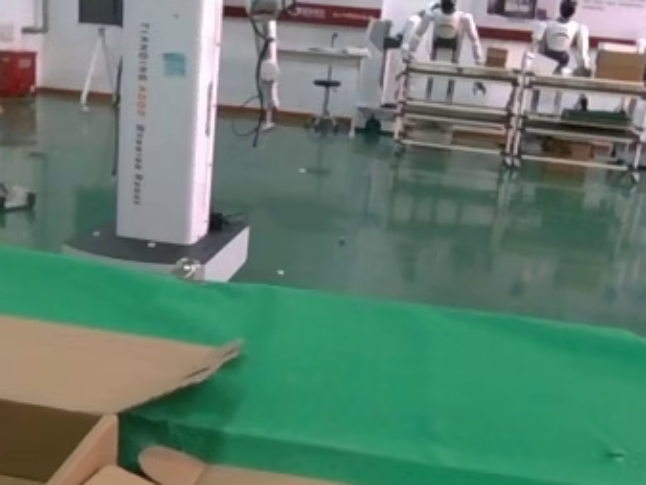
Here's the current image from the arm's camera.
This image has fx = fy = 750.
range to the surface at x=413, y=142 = 21 ft.
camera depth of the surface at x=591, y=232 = 15 ft.
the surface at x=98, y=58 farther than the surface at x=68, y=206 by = 9 ft.
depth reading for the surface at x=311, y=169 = 17 ft.
